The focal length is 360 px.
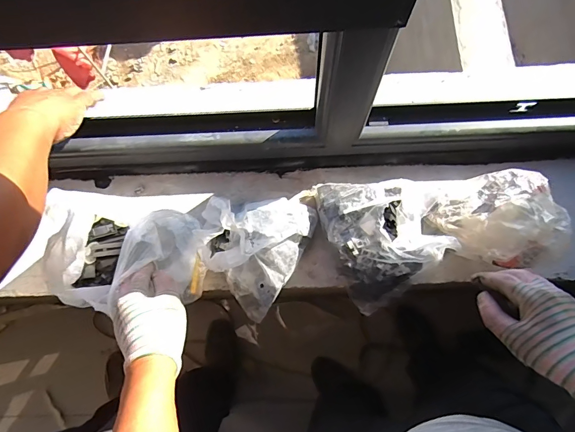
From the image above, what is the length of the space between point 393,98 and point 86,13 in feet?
1.814

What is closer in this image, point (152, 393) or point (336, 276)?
point (152, 393)

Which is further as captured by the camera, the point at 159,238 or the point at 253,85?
the point at 253,85

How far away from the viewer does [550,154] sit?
599 mm

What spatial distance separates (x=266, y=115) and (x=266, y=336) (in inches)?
71.62

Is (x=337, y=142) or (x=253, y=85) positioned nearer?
(x=337, y=142)

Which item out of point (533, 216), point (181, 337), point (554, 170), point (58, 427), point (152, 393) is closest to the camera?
point (152, 393)

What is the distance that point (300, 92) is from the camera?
61.0 cm

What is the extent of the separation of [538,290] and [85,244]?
2.023ft

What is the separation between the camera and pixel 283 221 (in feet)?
1.741

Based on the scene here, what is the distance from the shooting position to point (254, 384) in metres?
1.213

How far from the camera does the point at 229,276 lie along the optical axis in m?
0.548

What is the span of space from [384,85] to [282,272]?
0.413 m

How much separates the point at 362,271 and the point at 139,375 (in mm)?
312

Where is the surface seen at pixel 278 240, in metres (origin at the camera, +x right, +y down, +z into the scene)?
(-0.012, 0.034, 0.494)

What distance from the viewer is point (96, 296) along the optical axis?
463 millimetres

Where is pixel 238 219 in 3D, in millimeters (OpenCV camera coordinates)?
(-73, 6, 533)

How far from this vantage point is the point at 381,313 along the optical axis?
1276 mm

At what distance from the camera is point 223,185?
0.627 meters

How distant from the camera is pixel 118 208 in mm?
577

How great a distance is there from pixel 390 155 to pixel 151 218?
1.302ft

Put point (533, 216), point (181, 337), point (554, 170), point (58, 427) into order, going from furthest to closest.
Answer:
point (58, 427) → point (554, 170) → point (533, 216) → point (181, 337)

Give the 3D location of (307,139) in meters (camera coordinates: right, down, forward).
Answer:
(0.033, -0.124, 0.575)
